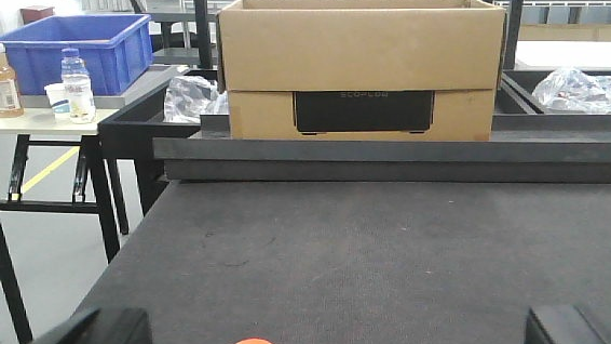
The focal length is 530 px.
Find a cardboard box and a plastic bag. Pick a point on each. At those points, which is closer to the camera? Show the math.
Cardboard box: at (394, 68), depth ≈ 88.4 cm
Plastic bag: at (569, 90), depth ≈ 160.0 cm
Compare the depths: 88.4 < 160.0
Closer: cardboard box
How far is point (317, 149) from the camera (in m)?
0.92
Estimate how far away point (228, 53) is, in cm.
86.7
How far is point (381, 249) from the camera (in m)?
0.75
